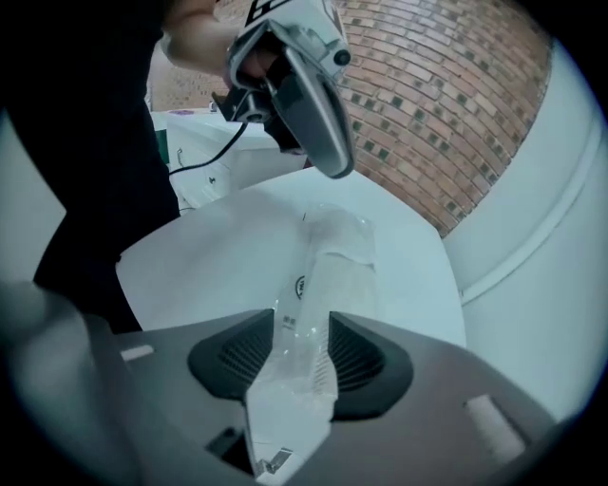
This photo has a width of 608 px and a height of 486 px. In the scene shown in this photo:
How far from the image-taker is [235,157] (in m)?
0.416

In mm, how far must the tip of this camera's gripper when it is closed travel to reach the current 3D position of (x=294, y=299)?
53

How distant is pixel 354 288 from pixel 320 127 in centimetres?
19.1

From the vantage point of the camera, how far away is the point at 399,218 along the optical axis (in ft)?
1.414

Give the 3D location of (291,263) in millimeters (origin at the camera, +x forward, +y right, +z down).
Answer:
(188, -16, 29)

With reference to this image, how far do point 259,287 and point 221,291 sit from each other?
0.042 m

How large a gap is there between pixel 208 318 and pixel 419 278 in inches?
14.94

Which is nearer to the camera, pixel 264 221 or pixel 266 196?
pixel 264 221

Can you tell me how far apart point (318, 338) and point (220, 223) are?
7.73 inches

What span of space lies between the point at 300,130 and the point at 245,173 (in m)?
0.481

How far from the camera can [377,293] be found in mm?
201

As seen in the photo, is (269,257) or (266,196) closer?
(269,257)

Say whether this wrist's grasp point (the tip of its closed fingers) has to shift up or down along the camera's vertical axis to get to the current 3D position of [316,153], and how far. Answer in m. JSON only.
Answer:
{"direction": "up", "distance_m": 0.118}

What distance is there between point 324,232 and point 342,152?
16.2cm

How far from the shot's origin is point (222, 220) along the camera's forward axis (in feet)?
0.639

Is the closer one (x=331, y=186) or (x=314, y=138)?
(x=314, y=138)

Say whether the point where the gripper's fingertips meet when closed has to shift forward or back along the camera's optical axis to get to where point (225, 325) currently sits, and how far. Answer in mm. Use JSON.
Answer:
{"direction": "back", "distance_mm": 35}

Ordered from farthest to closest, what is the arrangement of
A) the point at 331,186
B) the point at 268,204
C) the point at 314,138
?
the point at 331,186, the point at 268,204, the point at 314,138

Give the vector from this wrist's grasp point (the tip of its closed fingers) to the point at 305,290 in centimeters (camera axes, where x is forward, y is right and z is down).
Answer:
(6.1, 1.0, 0.7)

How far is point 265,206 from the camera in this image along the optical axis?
246 millimetres

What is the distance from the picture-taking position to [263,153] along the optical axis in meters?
0.471

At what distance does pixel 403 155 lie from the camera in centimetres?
52.4

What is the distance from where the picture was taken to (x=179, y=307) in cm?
10.9

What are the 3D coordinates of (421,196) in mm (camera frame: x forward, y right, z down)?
(566, 576, -222)

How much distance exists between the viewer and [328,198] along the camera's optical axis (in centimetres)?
34.0

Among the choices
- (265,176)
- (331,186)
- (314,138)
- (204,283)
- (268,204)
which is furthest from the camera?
(265,176)

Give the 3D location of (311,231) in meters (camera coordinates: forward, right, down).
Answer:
(0.242, 0.014, -0.017)
